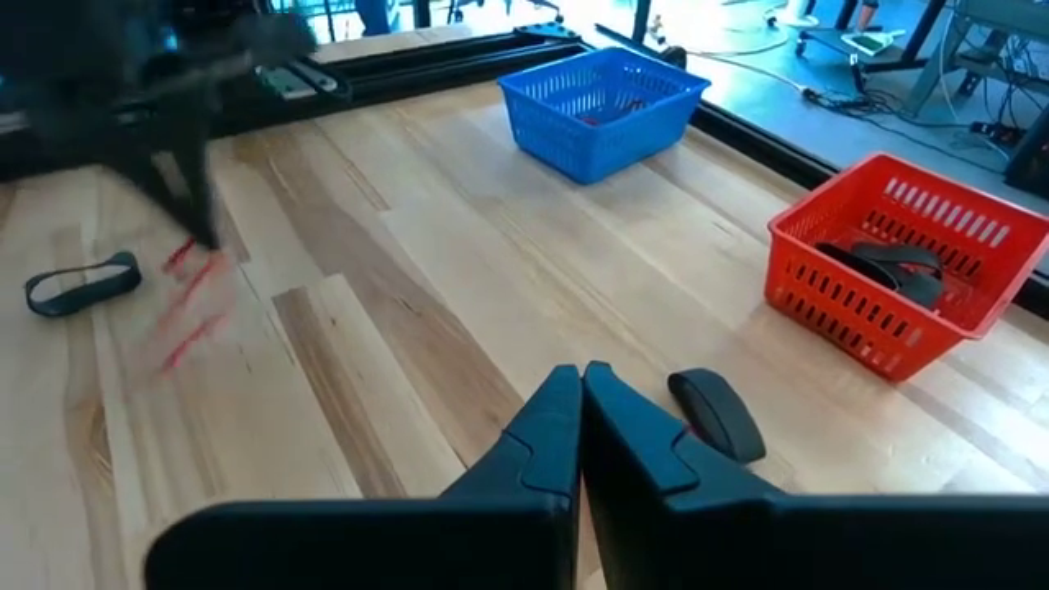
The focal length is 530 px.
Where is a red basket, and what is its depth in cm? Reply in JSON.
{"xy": [887, 204], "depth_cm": 37.6}
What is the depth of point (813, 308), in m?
0.313
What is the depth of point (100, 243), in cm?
34.5
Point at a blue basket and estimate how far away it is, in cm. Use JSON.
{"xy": [599, 105], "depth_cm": 52.4}
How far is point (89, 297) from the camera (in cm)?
30.2
